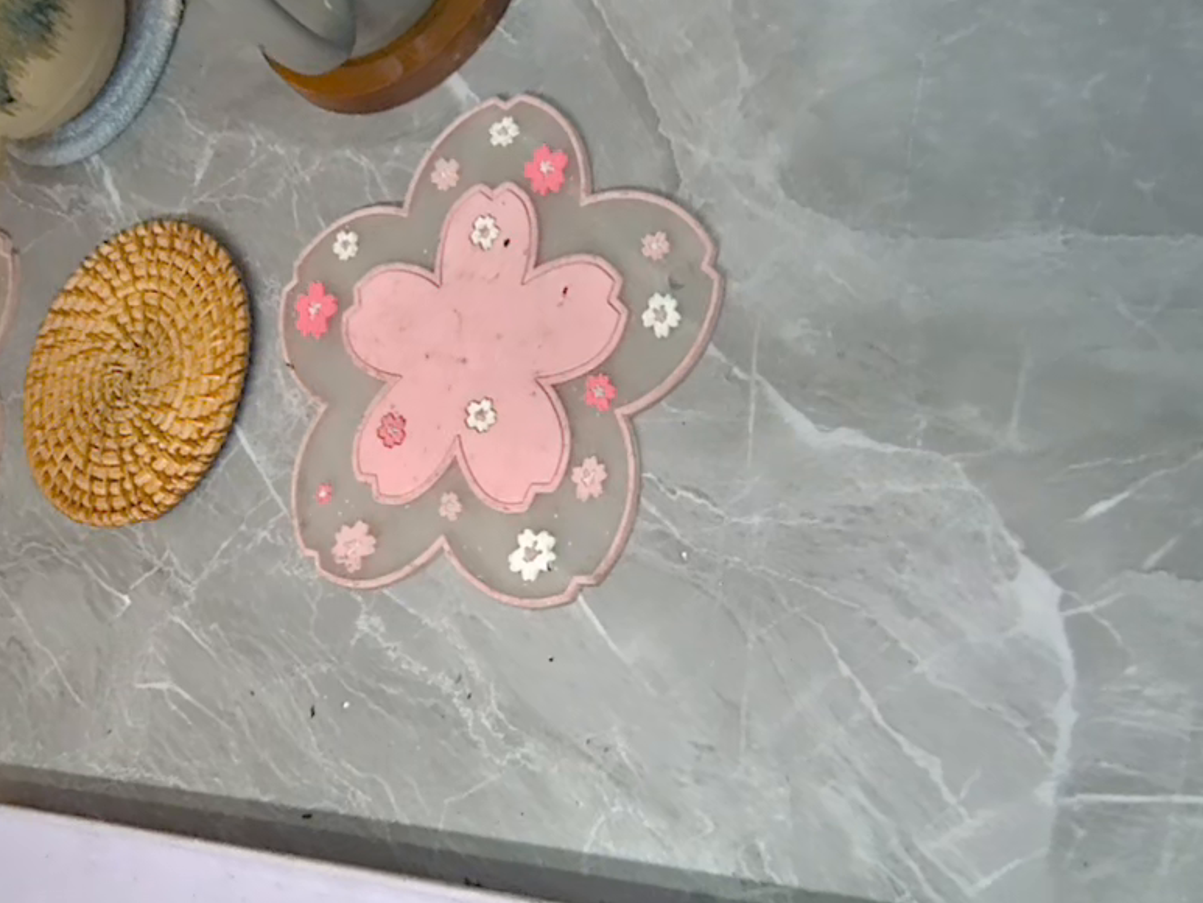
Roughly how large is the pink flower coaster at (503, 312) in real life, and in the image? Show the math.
Actual span ≈ 14.3 cm
Opposite edges: (388, 583), (571, 128)
Span in the image = √((571 - 388)² + (583 - 128)²) = 490 px
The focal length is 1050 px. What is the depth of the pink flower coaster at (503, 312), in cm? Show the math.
Depth = focal length × actual span / span in the image = 1050 × 14.3 / 490 = 30.6 cm
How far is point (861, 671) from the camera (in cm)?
26.4
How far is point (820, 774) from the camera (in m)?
0.262
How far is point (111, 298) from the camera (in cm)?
38.9
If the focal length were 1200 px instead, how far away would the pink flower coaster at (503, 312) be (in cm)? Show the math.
Depth = focal length × actual span / span in the image = 1200 × 14.3 / 490 = 35.0 cm
